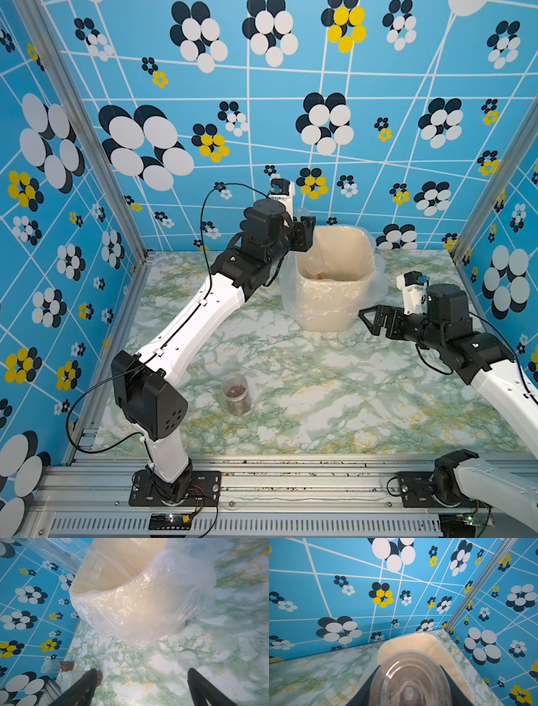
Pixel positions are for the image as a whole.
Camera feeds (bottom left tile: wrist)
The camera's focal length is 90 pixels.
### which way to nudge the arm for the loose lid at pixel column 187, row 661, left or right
Right.

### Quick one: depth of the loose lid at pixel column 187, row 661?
About 27 centimeters.

